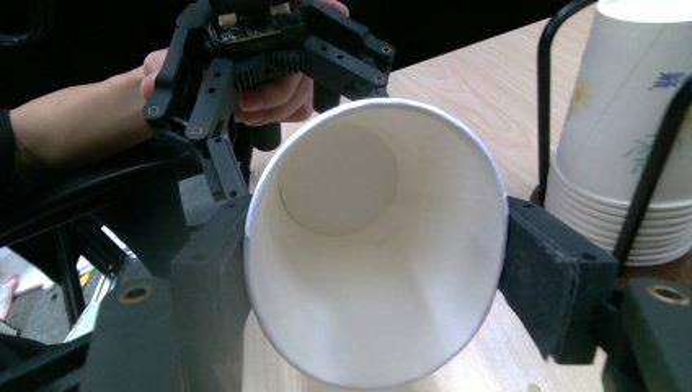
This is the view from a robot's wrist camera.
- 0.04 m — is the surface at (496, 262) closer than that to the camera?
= no
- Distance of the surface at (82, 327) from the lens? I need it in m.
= 0.920
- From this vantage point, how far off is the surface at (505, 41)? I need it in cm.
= 45.6
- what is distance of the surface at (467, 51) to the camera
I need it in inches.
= 18.3
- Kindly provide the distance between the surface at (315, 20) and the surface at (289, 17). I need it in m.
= 0.016
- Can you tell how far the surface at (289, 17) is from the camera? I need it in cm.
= 18.7
